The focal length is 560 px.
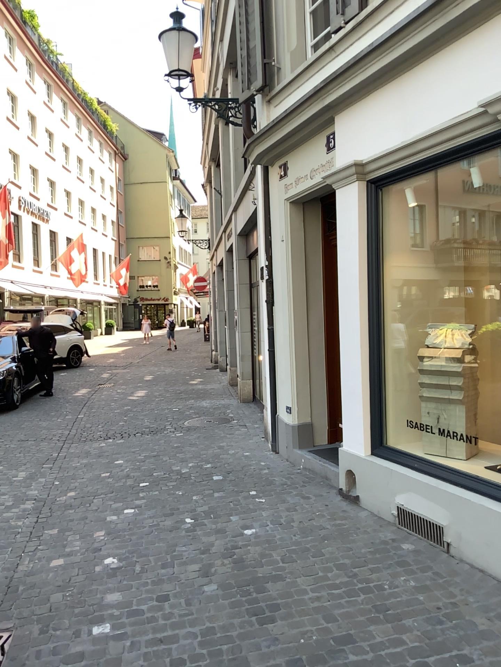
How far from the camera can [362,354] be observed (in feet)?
14.8

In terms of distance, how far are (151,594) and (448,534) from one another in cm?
188

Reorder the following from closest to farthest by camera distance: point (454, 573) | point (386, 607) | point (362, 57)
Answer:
1. point (386, 607)
2. point (454, 573)
3. point (362, 57)

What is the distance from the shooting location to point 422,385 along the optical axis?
4.23 m

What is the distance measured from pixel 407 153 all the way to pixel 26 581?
3743 millimetres

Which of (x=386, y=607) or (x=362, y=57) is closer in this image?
(x=386, y=607)

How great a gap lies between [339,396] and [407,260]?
4.29ft

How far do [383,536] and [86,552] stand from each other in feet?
6.77

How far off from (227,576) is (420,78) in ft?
11.2

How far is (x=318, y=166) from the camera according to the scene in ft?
16.1

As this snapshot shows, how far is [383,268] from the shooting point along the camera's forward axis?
14.6 ft

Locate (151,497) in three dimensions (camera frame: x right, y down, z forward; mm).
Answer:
(-887, 1473, 4918)

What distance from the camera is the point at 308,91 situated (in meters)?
4.55

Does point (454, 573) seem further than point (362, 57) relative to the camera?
No

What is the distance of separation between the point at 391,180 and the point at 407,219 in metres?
0.33

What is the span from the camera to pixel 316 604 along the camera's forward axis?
3.01m

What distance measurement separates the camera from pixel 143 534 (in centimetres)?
412

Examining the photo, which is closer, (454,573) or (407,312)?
(454,573)

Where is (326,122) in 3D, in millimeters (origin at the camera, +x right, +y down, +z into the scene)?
(628, -1763, 4676)

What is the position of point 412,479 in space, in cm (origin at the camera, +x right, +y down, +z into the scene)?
(112, 103, 387)

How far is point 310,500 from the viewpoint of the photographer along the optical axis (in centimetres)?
461

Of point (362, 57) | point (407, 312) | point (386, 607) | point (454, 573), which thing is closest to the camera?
point (386, 607)

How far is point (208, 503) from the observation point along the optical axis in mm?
4703
